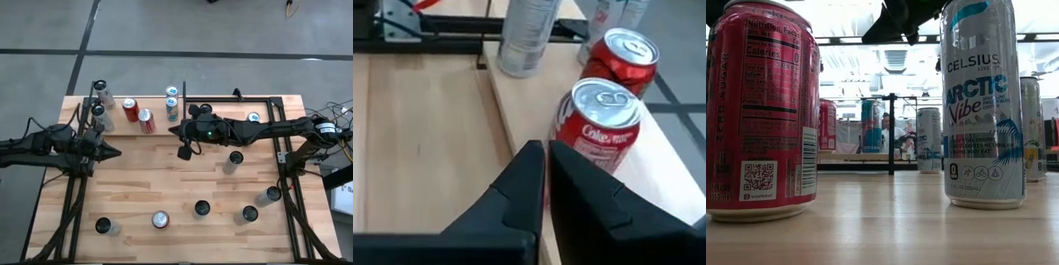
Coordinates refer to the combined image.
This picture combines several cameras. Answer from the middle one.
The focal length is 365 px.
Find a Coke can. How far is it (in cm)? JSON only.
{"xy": [600, 125], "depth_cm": 25.9}
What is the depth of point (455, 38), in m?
0.540
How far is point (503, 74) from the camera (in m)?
0.468
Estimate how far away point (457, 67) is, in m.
0.523
